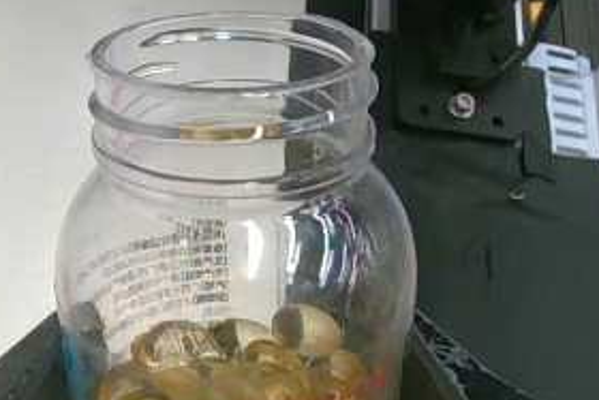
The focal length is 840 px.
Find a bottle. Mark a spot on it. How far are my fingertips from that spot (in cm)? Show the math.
Where the fingertips would meet: pixel (243, 326), depth ≈ 14.9 cm
Bottle: pixel (236, 279), depth ≈ 10.5 cm
Ahead = object depth − fingertip depth = 10.5 − 14.9 = -4.4 cm
Right of the fingertips ≈ 0.0 cm
Down from the fingertips ≈ -1.1 cm
Total distance = √(ahead² + right² + down²) = √((-4.4)² + 0.0² + (-1.1)²) = 4.5 cm
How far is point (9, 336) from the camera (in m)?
0.361
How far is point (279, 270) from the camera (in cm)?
10.6
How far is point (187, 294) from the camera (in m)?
0.106
